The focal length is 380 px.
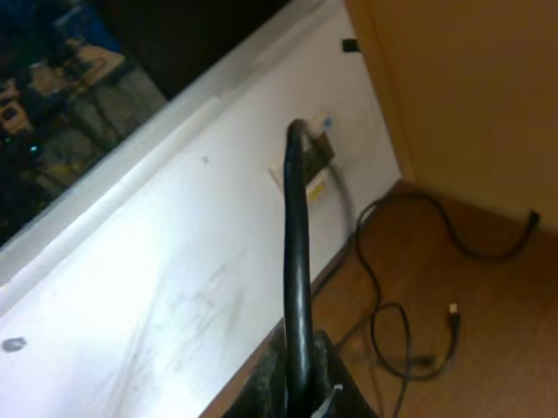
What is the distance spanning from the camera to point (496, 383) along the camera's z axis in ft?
1.551

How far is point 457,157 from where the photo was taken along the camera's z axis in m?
0.624

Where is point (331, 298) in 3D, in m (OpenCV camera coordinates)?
(0.093, 0.158, 0.657)

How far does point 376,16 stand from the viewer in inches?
20.91

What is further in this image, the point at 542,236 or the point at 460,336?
the point at 542,236

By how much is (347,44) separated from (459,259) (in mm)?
384

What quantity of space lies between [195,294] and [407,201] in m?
0.435

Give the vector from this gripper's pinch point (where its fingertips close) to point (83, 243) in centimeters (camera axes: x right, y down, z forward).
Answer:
(-21.0, 0.1, 31.2)

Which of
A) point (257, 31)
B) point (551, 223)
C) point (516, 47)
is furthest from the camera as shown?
point (551, 223)

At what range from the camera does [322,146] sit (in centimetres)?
56.5

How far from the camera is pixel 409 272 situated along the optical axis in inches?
24.65

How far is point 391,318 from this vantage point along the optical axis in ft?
1.932

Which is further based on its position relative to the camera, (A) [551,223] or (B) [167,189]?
(A) [551,223]

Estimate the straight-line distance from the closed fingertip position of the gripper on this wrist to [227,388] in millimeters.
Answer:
606

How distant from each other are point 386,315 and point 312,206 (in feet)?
0.697

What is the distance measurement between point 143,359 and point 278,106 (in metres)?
0.381

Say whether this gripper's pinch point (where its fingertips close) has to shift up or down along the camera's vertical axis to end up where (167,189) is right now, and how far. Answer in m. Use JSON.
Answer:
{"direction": "up", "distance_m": 0.057}

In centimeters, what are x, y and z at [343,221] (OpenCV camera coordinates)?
(12.0, 2.3, 69.4)

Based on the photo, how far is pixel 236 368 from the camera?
0.644 metres

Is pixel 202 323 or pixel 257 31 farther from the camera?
pixel 202 323

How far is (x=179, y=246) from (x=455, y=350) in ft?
1.335

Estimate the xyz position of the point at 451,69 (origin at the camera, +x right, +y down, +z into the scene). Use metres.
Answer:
(0.237, -0.192, 0.501)

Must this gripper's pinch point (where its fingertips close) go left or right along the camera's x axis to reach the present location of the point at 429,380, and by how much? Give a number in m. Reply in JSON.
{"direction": "right", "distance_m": 0.204}

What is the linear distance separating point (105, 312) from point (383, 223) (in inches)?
19.25

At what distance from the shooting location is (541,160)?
50.1 cm

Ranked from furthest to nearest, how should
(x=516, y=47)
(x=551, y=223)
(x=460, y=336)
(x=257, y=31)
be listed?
(x=551, y=223) > (x=460, y=336) > (x=257, y=31) > (x=516, y=47)

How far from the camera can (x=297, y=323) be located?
8.7 cm
